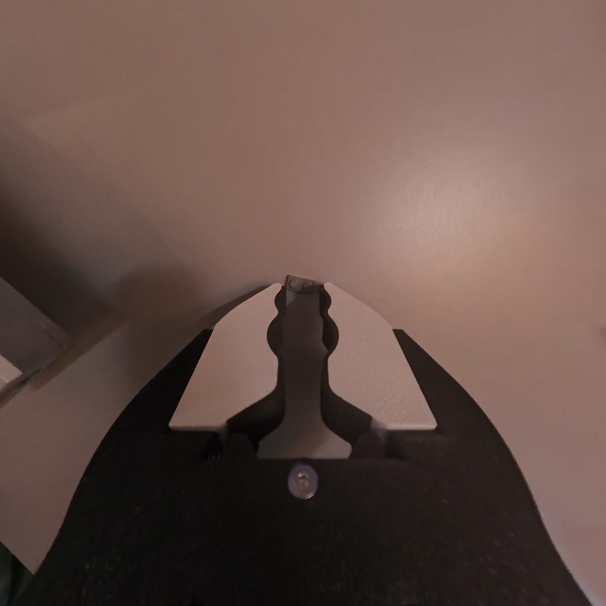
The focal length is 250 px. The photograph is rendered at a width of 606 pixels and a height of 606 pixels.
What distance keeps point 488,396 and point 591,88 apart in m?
0.17

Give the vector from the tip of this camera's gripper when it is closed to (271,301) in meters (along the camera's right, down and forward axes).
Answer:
(-0.014, 0.008, -0.034)

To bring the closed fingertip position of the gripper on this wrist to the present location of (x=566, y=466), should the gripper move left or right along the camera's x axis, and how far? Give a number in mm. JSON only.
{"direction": "right", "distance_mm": 171}

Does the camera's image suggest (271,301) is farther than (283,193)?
No

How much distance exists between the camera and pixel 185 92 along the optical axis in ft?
0.43

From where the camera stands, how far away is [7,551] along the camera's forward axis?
188 millimetres

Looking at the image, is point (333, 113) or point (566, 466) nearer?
point (333, 113)

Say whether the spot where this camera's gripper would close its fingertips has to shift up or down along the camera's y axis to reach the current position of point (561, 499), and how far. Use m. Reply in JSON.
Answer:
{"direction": "down", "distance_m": 0.140}

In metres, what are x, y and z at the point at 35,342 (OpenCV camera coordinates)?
(-0.110, 0.016, 0.105)

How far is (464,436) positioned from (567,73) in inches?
7.23

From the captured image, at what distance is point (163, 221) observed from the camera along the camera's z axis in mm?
142

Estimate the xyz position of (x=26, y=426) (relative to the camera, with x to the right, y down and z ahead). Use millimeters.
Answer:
(-181, 81, 166)

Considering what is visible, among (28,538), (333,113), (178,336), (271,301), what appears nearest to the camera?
(271,301)

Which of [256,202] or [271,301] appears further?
[256,202]

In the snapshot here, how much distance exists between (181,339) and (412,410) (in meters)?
0.14

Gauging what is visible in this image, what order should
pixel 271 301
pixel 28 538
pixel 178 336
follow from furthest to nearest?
pixel 28 538, pixel 178 336, pixel 271 301

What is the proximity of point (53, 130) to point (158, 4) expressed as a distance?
0.08 m

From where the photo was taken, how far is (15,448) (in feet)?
0.56

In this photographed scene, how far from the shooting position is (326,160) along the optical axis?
13.5 centimetres

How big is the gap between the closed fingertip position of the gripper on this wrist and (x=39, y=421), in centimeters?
19.3

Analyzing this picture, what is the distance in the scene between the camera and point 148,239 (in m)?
0.14

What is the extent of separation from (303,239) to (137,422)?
0.364 feet

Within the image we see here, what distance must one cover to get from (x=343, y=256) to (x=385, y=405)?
0.306 ft

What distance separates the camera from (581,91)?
0.13 m

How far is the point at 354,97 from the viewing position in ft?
0.42

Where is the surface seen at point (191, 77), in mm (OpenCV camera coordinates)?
(-56, -114, 128)

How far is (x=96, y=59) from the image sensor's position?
0.13 m
